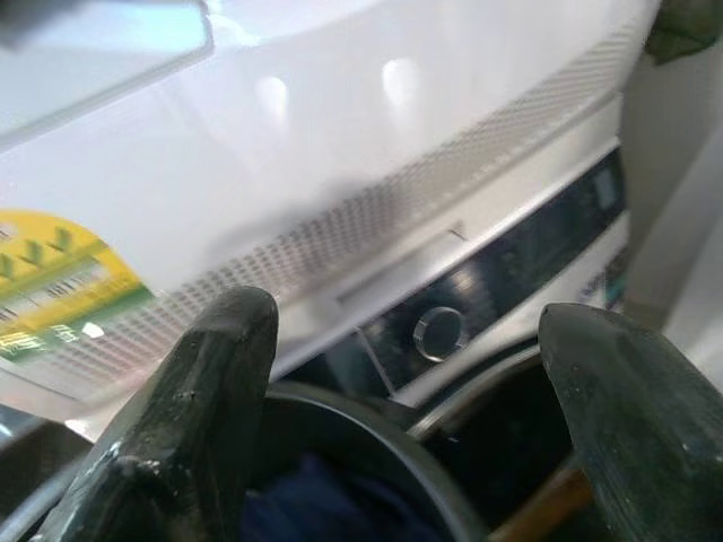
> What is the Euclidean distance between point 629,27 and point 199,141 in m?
0.341 m
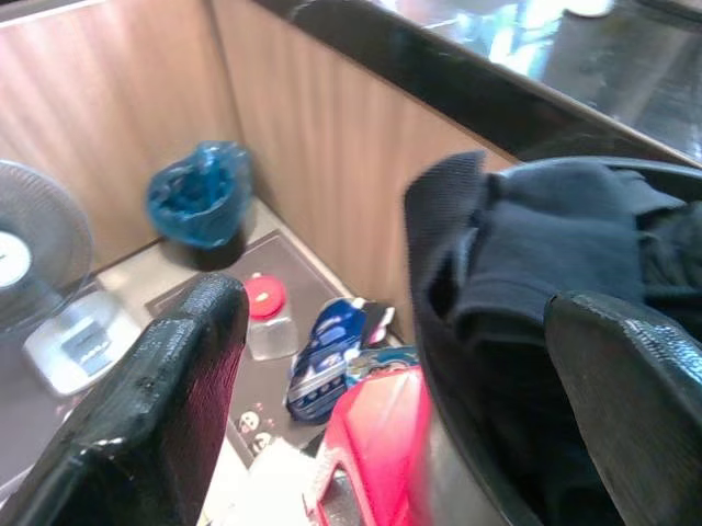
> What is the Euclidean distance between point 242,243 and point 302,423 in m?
0.473 m
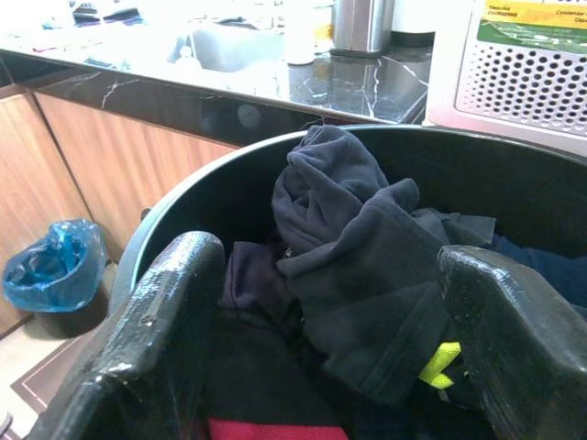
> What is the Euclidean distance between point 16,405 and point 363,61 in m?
1.136 m
